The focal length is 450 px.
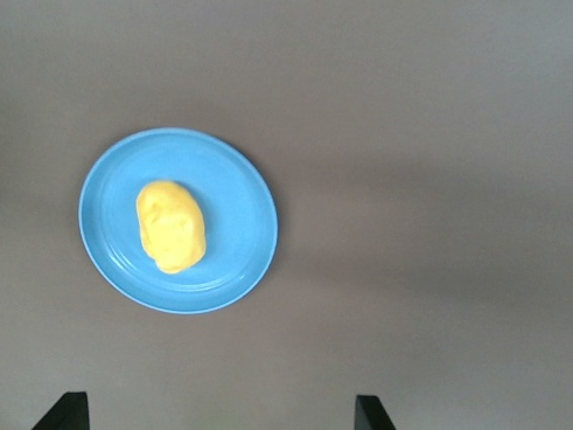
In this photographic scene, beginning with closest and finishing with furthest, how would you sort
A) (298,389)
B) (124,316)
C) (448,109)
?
(448,109) < (124,316) < (298,389)

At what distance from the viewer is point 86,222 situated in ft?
1.446

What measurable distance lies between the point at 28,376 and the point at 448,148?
550 mm

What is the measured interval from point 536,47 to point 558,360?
13.82 inches

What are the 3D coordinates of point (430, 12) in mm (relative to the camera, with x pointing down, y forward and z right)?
(-172, 402, 122)

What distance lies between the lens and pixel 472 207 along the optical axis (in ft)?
1.527

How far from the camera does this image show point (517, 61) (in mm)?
418

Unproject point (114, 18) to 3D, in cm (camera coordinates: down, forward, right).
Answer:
(-17.2, 39.4, -15.1)

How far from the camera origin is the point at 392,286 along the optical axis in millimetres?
495

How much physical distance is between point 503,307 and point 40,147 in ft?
1.692

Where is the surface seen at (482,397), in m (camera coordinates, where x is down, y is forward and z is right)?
(0.223, 0.553, 0.239)

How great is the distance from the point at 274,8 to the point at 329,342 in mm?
352

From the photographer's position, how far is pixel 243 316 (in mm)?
504

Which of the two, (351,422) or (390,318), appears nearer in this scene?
(390,318)

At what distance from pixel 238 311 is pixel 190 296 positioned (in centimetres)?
5.7

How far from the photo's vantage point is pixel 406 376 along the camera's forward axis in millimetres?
539

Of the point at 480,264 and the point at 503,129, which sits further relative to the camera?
the point at 480,264

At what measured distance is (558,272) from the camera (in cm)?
49.4

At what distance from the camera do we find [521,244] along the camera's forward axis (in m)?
0.482

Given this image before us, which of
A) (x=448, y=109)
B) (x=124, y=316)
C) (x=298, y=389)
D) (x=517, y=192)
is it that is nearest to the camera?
(x=448, y=109)

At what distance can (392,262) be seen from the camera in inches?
19.09

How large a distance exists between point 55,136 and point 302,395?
40.4 cm

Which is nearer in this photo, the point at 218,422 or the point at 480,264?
the point at 480,264
